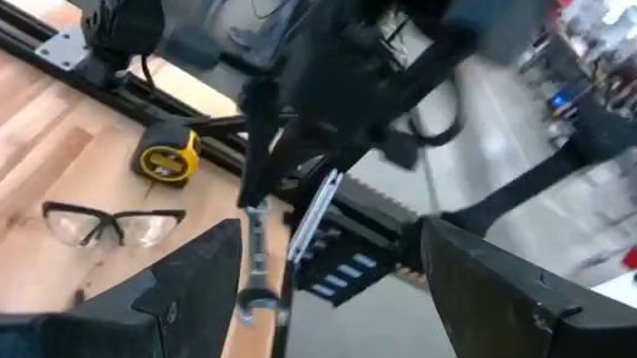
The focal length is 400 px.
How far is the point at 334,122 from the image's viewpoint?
0.226m

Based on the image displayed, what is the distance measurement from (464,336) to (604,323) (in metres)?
0.033

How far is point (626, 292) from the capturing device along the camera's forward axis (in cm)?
279.5

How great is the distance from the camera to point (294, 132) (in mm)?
253

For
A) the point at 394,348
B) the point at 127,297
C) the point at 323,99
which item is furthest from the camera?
the point at 394,348

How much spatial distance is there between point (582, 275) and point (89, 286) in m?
3.838

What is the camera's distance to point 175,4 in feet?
6.942

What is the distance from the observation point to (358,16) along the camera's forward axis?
219mm

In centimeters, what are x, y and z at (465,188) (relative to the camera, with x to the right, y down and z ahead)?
(113.9, 6.8, 311.2)

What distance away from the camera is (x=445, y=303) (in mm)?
94

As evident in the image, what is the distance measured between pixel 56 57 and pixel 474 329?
62.6 centimetres

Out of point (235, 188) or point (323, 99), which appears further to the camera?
point (235, 188)

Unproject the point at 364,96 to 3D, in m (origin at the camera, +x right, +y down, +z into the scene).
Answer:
(0.025, -0.044, 0.212)

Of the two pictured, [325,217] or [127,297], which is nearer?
[127,297]

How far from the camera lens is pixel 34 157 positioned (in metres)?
0.449

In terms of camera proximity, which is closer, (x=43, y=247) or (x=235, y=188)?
(x=43, y=247)

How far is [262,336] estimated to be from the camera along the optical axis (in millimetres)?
491

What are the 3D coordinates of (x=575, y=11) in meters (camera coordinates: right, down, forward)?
(3.070, -2.007, 4.760)

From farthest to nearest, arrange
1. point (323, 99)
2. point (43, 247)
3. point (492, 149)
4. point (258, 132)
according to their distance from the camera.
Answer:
point (492, 149) > point (43, 247) > point (258, 132) > point (323, 99)

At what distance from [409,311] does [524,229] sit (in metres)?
1.789

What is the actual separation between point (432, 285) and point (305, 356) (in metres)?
1.459

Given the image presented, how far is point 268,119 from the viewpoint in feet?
0.805

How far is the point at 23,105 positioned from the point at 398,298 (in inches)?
68.48
